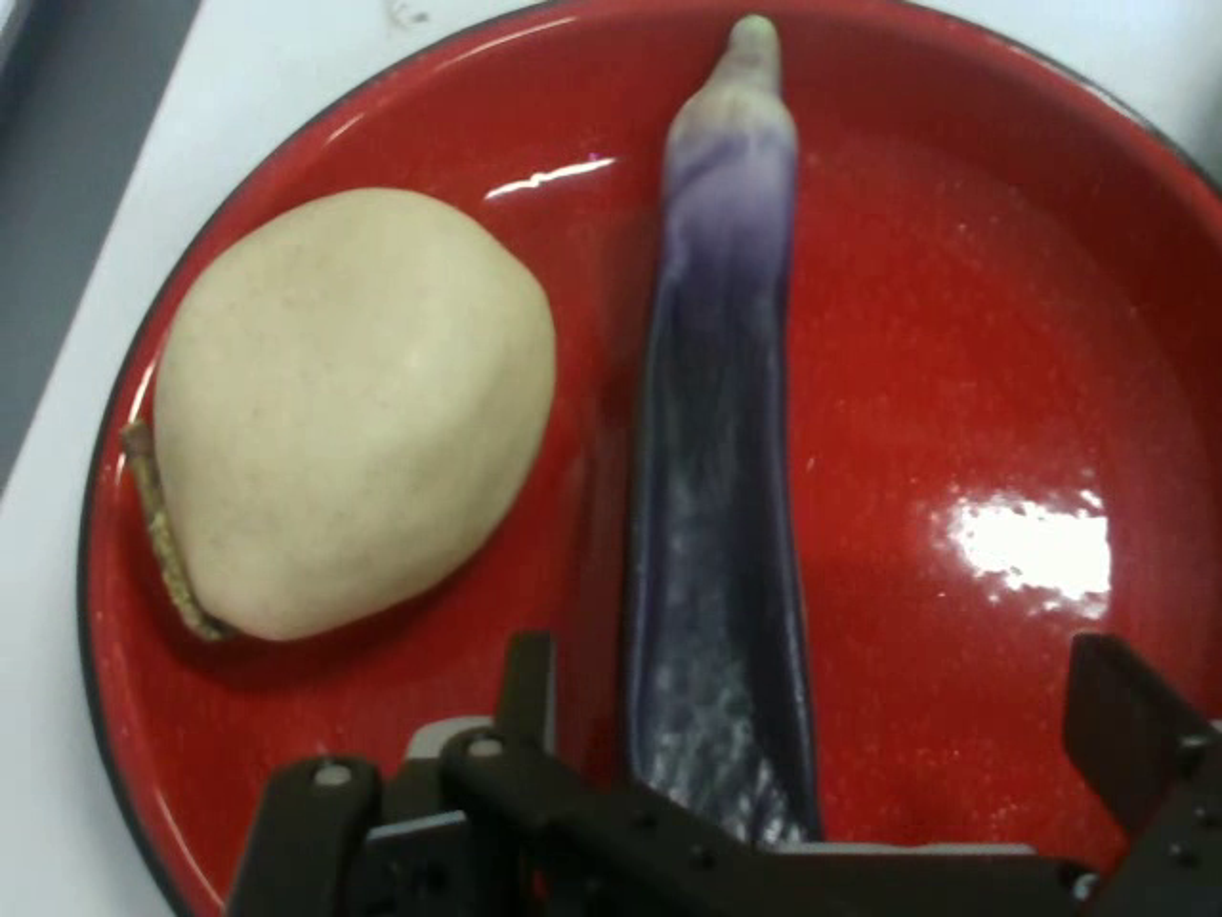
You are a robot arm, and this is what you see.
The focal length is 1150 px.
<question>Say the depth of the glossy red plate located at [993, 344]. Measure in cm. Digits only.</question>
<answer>26.3</answer>
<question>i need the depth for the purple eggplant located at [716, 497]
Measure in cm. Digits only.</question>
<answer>22.1</answer>
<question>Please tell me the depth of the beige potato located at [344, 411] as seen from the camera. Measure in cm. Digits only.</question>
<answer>20.0</answer>
